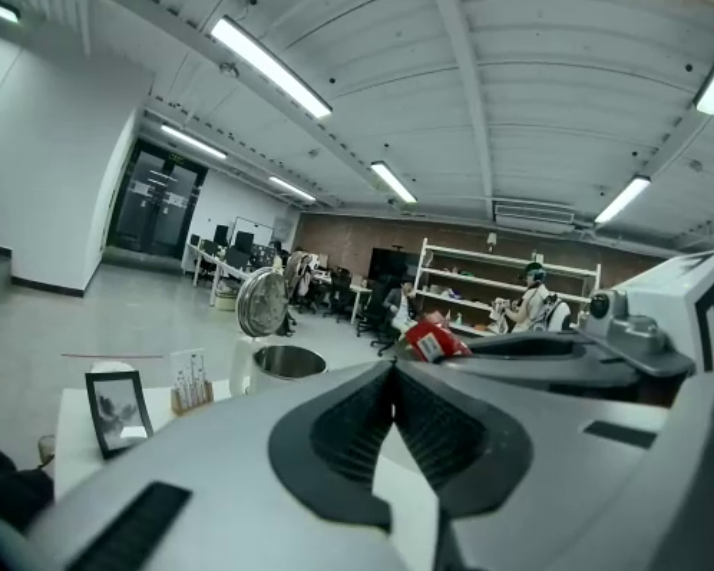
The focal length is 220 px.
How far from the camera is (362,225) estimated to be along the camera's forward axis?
16.226ft

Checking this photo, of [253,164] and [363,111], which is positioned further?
[253,164]

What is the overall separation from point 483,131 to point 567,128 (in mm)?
869

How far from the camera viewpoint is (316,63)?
4.628ft

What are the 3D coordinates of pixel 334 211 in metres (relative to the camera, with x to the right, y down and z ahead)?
(-0.576, -1.798, 5.164)

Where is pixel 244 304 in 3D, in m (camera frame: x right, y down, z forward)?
(-0.183, 0.034, 0.346)

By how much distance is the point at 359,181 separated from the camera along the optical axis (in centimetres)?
406.4

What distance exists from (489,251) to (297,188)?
13.647ft

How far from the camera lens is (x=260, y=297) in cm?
37.2

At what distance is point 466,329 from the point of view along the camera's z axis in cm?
332.5

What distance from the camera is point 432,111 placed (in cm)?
169.0

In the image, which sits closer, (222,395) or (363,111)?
(222,395)

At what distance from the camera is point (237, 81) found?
1.530 metres

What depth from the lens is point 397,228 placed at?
4.496 meters

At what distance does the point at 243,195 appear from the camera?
472.3 centimetres

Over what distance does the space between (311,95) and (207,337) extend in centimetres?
277.2

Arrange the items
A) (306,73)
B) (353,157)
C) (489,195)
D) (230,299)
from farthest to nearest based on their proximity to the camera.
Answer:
(230,299)
(353,157)
(489,195)
(306,73)

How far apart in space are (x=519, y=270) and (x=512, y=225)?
0.852 meters

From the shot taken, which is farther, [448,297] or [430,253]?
[430,253]

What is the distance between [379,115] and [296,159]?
231.6 cm

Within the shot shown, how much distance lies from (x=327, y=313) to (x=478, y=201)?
3.858m

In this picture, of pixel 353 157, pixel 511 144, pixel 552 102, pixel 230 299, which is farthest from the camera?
pixel 230 299

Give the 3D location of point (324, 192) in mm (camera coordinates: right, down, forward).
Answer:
(-825, -2211, 4985)
